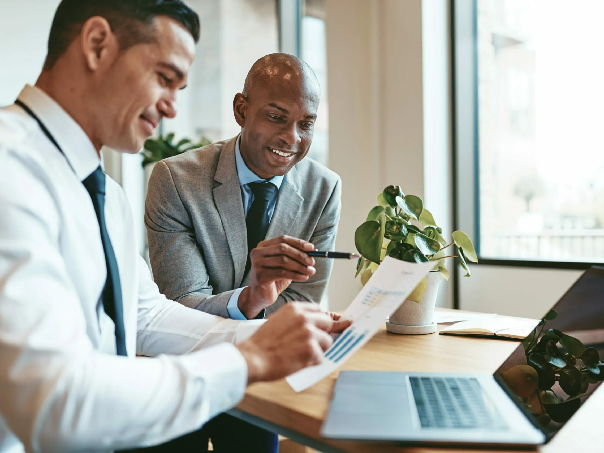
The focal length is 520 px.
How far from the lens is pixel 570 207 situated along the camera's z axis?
2250mm

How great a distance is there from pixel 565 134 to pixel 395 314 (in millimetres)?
1431

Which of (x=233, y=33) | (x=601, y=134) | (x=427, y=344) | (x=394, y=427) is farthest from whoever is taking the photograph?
(x=233, y=33)

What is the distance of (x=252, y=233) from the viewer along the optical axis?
1.73 metres

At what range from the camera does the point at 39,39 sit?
13.6 feet

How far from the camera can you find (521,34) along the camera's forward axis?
237 cm

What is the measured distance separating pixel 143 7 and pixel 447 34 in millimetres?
1992

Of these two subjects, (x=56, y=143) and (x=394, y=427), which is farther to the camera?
(x=56, y=143)

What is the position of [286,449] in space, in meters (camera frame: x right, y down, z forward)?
(-0.04, 0.64, 1.48)

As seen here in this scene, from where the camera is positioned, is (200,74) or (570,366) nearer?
(570,366)

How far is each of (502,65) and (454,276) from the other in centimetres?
102

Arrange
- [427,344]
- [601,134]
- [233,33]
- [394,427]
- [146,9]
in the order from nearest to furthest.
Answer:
[394,427]
[146,9]
[427,344]
[601,134]
[233,33]

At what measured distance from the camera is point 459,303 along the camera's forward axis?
7.96 ft

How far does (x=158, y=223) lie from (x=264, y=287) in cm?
53

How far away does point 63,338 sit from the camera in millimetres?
613

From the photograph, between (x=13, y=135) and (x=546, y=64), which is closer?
(x=13, y=135)

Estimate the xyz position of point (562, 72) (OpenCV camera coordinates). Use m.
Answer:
(1.13, -0.67, 2.23)

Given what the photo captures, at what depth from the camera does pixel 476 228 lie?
8.04 feet

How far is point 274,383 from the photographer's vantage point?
0.92 metres

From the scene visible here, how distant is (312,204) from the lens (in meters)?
1.82

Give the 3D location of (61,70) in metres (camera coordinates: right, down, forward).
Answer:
(-0.37, -0.24, 0.81)

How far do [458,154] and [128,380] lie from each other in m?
2.16

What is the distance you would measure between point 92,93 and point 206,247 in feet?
2.87
